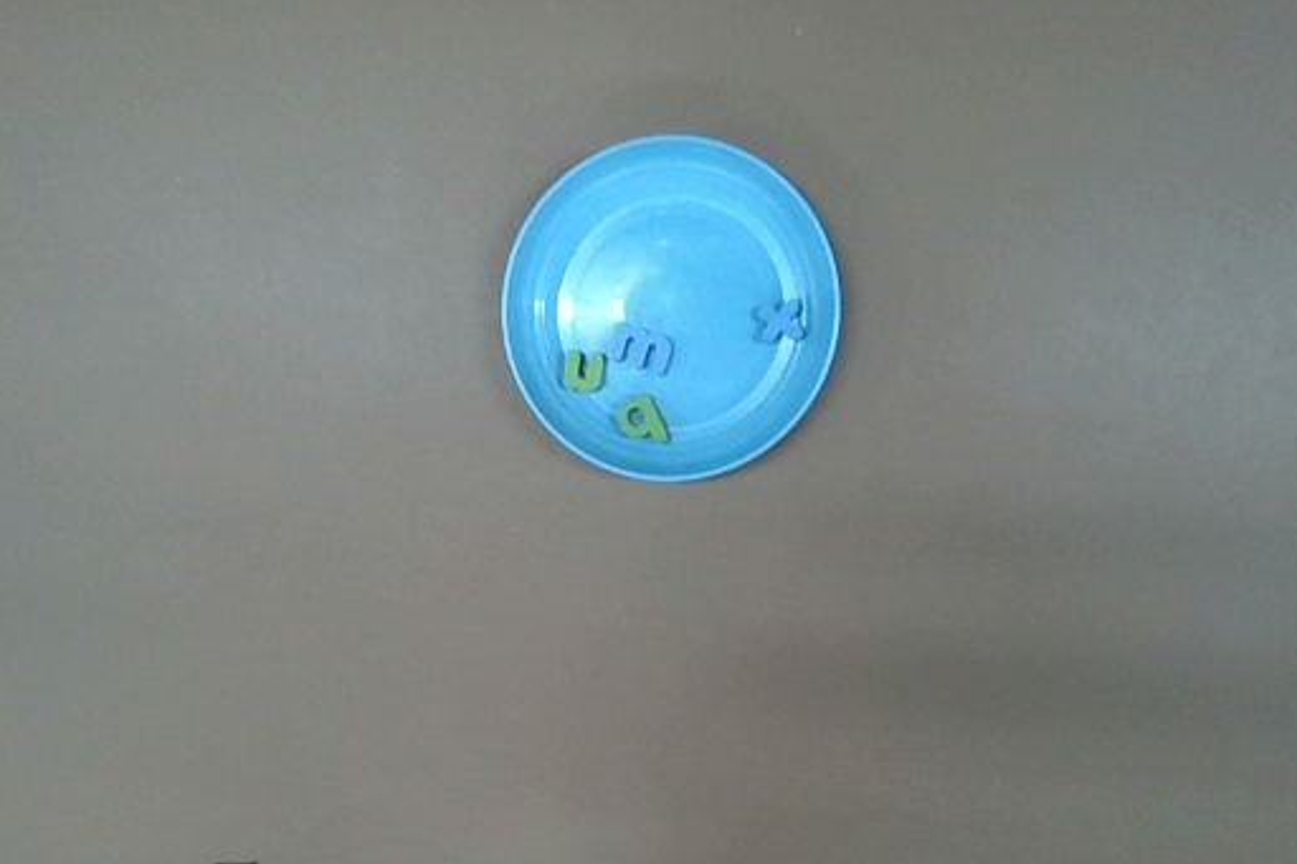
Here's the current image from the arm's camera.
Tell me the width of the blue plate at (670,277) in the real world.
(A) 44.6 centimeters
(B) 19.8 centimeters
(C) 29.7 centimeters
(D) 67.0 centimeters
B
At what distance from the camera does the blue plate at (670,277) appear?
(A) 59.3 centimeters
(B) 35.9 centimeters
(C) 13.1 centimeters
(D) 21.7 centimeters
A
